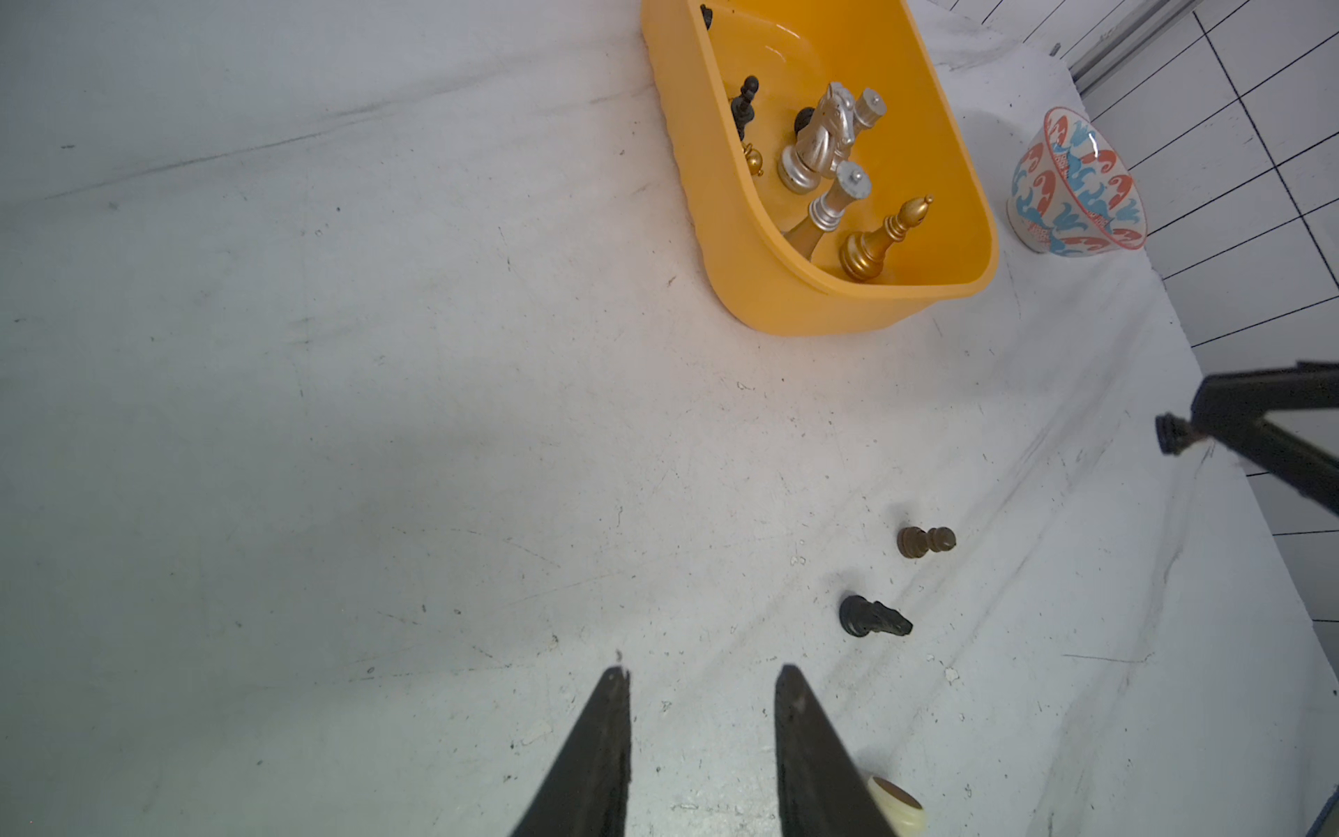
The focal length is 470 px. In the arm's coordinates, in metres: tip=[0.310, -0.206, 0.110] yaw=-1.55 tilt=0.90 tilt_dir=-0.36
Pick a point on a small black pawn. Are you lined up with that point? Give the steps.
Small black pawn: pixel (862, 614)
Going straight down, the gripper lands at: (584, 648)
Error right in the picture ≈ 0.123 m
Error up in the picture ≈ 0.009 m
Picture right, in the arm's axes = (cos(yaw), sin(yaw)) = (cos(-1.55), sin(-1.55)) = (0.021, -1.000)
Picture up, in the arm's axes = (-sin(yaw), cos(yaw)) = (1.000, 0.021)
Move = error right × picture right + error up × picture up = 0.123 × (0.021, -1.000) + 0.009 × (1.000, 0.021) = (0.012, -0.123) m
New position = tip + move = (0.310, -0.206) + (0.012, -0.123) = (0.322, -0.329) m
Length of the move = √(0.012² + (-0.123)²) = 0.124 m
Lined up (within 0.02 m)? 0.124 ≥ 0.02, so no
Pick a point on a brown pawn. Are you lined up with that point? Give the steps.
Brown pawn: pixel (918, 542)
Going straight down, the gripper lands at: (584, 648)
Error right in the picture ≈ 0.166 m
Error up in the picture ≈ 0.042 m
Picture right, in the arm's axes = (cos(yaw), sin(yaw)) = (cos(-1.55), sin(-1.55)) = (0.021, -1.000)
Picture up, in the arm's axes = (-sin(yaw), cos(yaw)) = (1.000, 0.021)
Move = error right × picture right + error up × picture up = 0.166 × (0.021, -1.000) + 0.042 × (1.000, 0.021) = (0.045, -0.165) m
New position = tip + move = (0.310, -0.206) + (0.045, -0.165) = (0.355, -0.371) m
Length of the move = √(0.045² + (-0.165)²) = 0.171 m
Lined up (within 0.02 m)? 0.171 ≥ 0.02, so no
